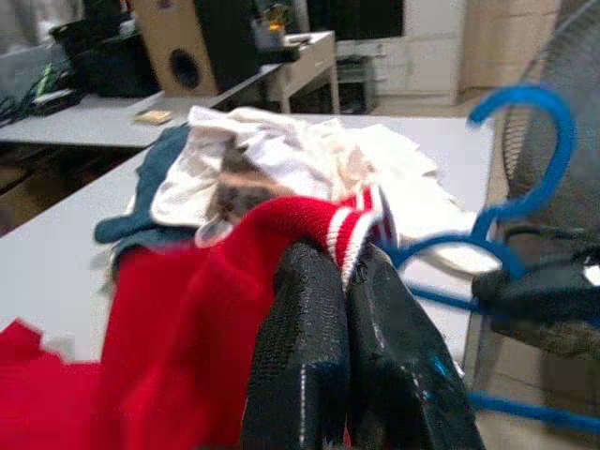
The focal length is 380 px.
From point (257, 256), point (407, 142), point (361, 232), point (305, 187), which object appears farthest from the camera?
point (407, 142)

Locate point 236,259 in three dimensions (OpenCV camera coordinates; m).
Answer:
(-0.019, 0.010, 0.109)

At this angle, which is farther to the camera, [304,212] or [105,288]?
[105,288]

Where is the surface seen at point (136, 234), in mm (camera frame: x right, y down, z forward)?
(-197, 11, 443)

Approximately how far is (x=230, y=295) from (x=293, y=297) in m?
0.050

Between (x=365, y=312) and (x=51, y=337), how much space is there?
0.457m

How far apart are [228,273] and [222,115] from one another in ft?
1.319

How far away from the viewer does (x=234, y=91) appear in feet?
3.760

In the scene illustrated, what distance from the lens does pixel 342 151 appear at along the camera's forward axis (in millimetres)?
513

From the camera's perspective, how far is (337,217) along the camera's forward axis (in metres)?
0.082

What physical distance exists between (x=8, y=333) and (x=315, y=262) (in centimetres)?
41.0

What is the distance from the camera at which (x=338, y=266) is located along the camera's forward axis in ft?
0.248

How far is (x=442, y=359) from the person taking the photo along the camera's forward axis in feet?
0.196

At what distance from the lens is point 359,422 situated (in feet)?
0.204

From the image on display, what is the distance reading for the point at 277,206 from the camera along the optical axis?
98mm

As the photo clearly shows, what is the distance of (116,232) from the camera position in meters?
0.470

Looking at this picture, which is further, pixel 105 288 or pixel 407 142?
pixel 407 142

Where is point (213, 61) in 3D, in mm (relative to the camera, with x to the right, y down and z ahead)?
(-261, -470, 1080)

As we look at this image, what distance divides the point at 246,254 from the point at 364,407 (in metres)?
0.057

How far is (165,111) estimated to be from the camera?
107.3 centimetres

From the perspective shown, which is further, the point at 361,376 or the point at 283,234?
the point at 283,234

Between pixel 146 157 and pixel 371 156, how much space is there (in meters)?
0.335

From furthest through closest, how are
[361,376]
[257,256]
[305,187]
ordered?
[305,187] → [257,256] → [361,376]
